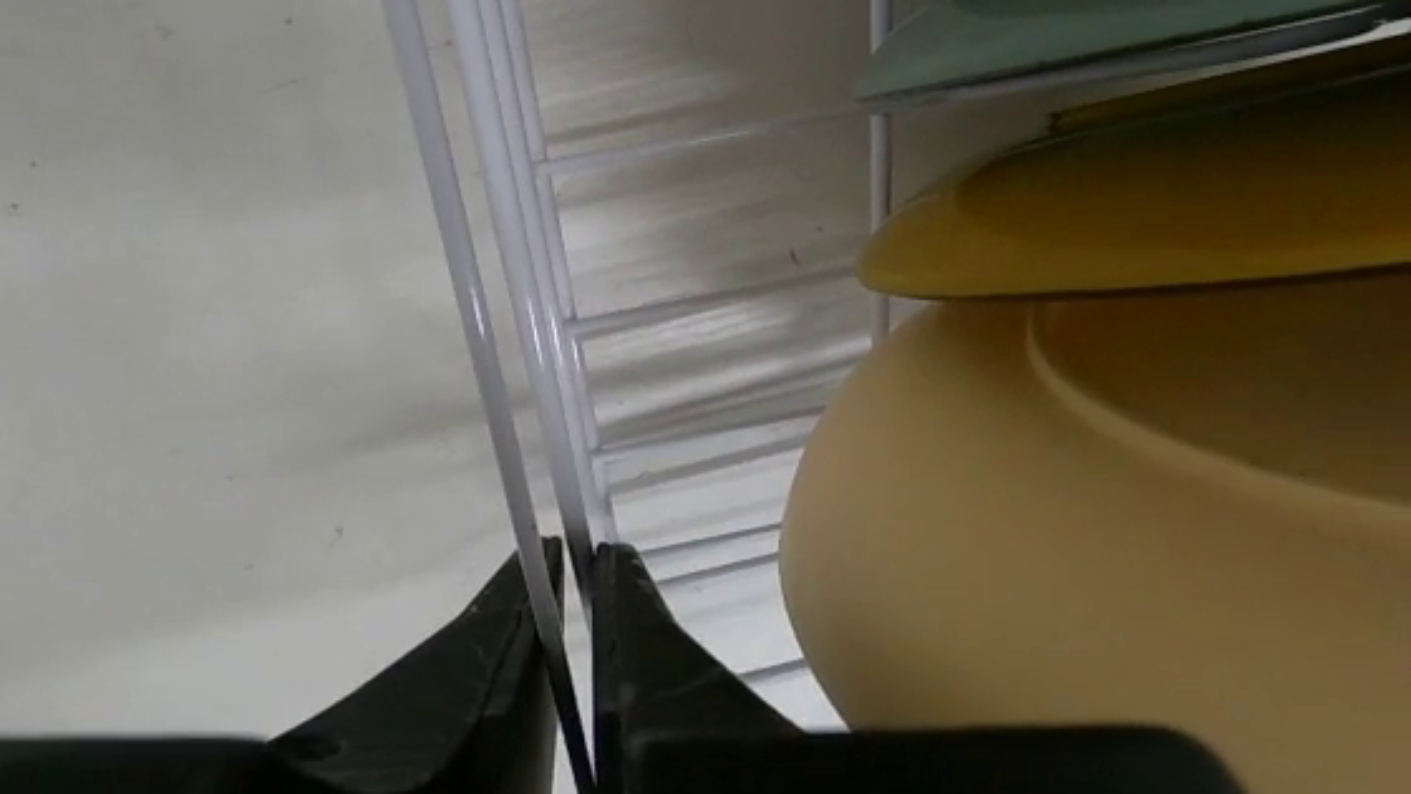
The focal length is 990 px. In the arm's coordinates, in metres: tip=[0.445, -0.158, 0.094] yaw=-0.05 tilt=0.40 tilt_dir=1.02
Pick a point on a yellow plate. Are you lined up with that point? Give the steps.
Yellow plate: at (1291, 185)
Where the gripper would land: (514, 350)
Offset right in the image: about 0.059 m
Offset up in the image: about 0.067 m
Image right, in the arm's axes = (cos(yaw), sin(yaw)) = (cos(-0.05), sin(-0.05)) = (0.999, -0.050)
Image up, in the arm's axes = (-sin(yaw), cos(yaw)) = (0.050, 0.999)
Move = offset right * image right + offset up * image up = 0.059 * (0.999, -0.050) + 0.067 * (0.050, 0.999) = (0.062, 0.064) m
Target = tip + move = (0.445, -0.158) + (0.062, 0.064) = (0.507, -0.094) m
Distance to move = sqrt(0.062^2 + 0.064^2) = 0.089 m
Lined up (within 0.02 m)? 0.089 >= 0.02, so no
